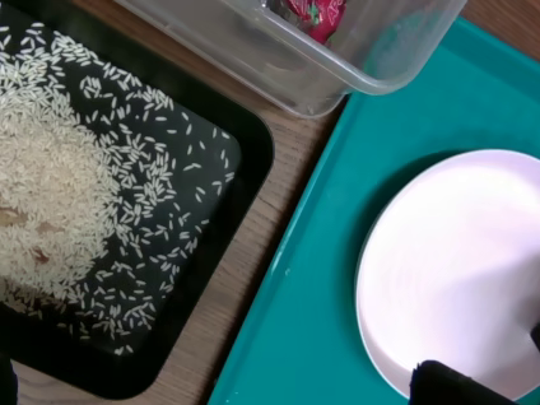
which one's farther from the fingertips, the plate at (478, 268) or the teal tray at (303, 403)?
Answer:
The plate.
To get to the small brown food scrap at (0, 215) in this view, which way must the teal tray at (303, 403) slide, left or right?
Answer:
Left.
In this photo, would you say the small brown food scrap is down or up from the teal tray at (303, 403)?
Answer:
Up.
